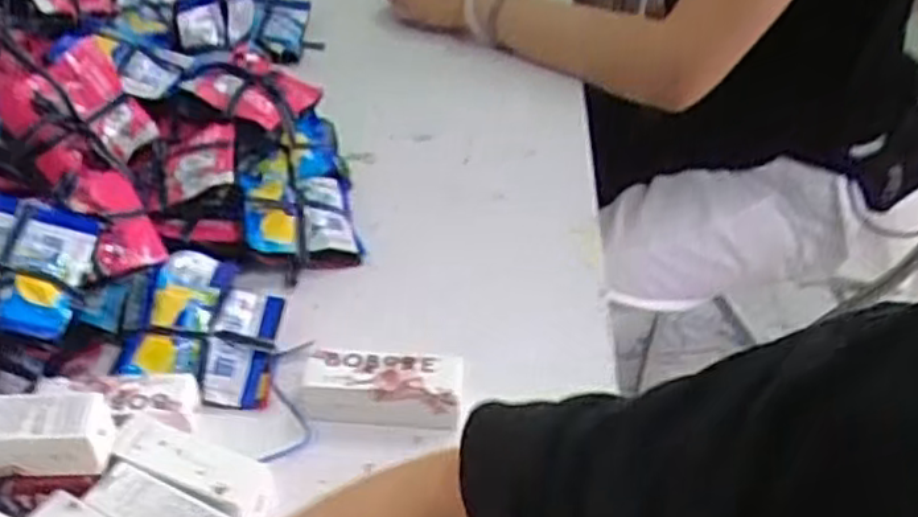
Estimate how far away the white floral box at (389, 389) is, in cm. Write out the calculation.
Edges: (298, 383), (462, 394)
Real size: about 10.7 cm
Apparent size = sqrt((462 - 298)^2 + (394 - 383)^2) = 164 px
Focal length: about 890 px
Distance from the camera = focal length * real size / apparent size = 890 * 10.7 / 164 = 58.1 cm
